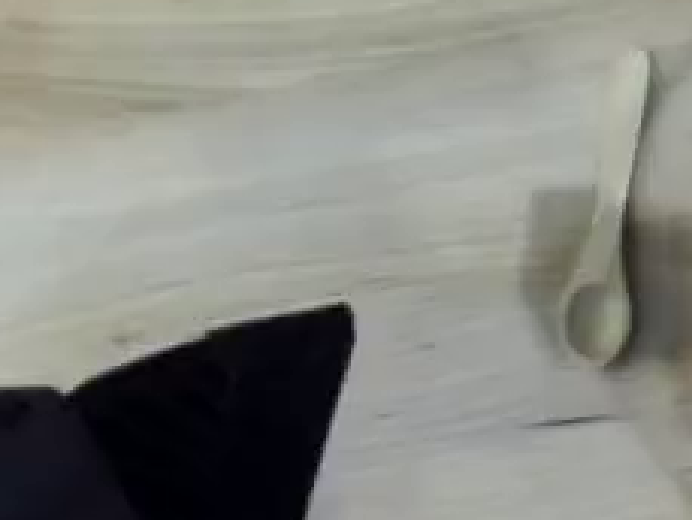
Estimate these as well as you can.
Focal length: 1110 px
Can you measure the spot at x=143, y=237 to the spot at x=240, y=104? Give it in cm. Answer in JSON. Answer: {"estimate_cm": 6.4}
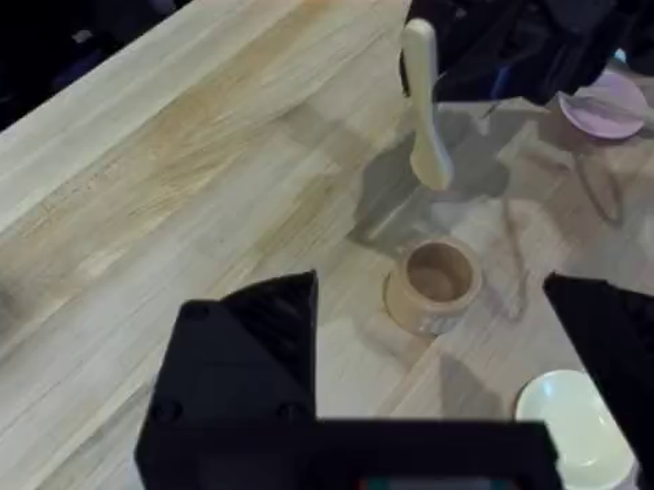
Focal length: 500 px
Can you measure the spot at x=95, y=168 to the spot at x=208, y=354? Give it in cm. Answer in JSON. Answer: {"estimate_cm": 36.5}
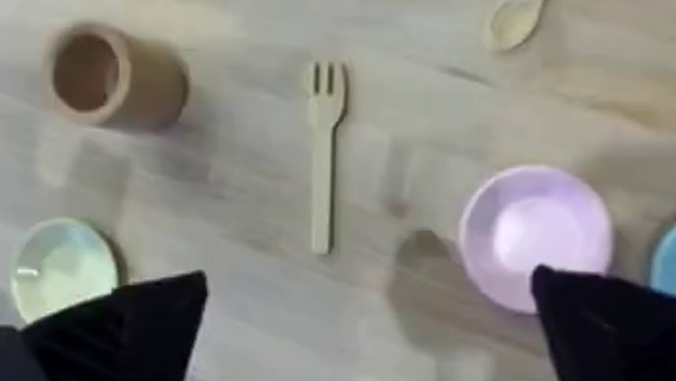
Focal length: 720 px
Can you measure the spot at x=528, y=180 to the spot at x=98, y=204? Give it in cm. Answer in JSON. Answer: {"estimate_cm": 27.6}
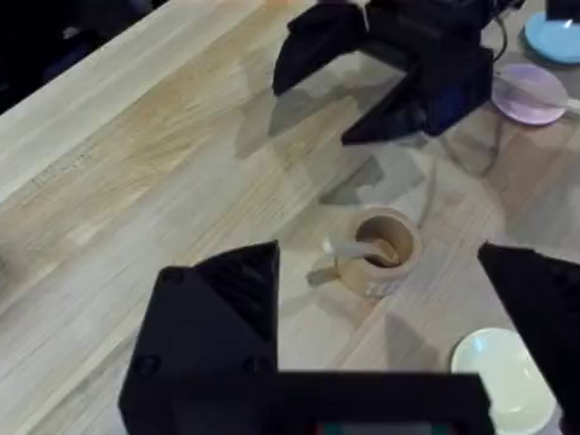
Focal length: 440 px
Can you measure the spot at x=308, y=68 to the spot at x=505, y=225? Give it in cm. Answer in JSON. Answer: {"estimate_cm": 22.9}
